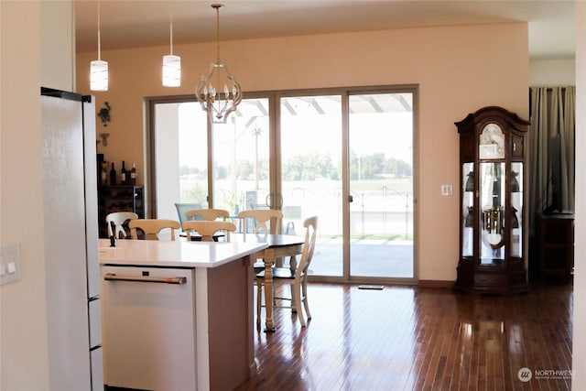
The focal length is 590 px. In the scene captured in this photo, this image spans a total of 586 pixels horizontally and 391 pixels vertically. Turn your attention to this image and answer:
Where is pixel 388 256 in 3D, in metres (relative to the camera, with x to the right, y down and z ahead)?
(1.17, 0.75, 7.18)

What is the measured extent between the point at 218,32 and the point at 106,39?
4.86ft

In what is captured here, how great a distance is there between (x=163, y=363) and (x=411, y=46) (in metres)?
4.85

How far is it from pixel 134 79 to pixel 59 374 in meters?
6.23

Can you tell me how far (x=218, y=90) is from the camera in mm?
7352

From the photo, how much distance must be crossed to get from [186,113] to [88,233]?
18.7 ft

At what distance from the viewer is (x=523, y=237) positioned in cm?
656

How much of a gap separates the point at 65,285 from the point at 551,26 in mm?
6330

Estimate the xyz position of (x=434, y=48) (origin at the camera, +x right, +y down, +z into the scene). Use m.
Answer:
(1.63, -1.69, 6.79)

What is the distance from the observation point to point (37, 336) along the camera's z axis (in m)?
1.87

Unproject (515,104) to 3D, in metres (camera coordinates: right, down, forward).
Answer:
(2.50, -1.02, 6.61)

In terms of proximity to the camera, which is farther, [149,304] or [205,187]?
[205,187]

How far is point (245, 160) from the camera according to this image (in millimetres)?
7523

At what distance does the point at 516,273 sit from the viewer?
647 centimetres

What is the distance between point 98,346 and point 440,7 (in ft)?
16.3

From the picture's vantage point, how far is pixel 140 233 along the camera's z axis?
24.9ft

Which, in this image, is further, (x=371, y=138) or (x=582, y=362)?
(x=371, y=138)

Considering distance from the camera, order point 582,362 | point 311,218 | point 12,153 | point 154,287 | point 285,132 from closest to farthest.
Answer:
point 12,153, point 582,362, point 154,287, point 311,218, point 285,132

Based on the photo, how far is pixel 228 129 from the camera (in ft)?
24.9

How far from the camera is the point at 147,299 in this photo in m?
3.44

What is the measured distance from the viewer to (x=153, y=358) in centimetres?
346

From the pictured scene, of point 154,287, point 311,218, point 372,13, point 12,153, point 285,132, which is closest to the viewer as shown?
point 12,153

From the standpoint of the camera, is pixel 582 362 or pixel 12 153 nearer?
pixel 12 153
